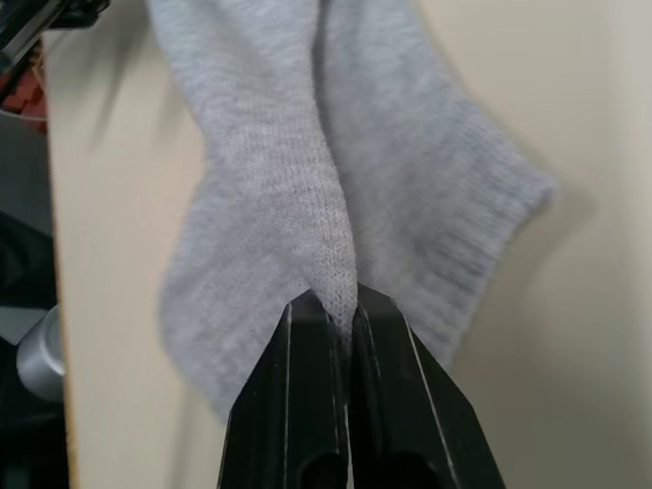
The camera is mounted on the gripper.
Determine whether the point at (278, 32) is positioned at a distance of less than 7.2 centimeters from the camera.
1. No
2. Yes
1
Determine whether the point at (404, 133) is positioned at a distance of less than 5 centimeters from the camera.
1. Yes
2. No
2
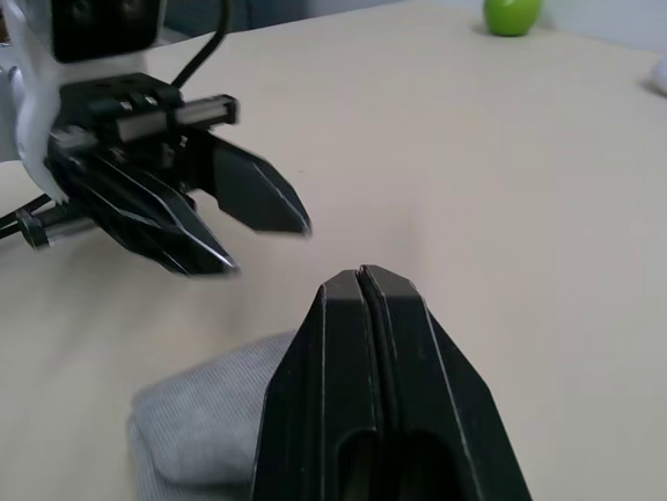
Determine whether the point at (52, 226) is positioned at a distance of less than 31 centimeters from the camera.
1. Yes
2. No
1
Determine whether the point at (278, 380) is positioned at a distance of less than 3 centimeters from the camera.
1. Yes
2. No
2
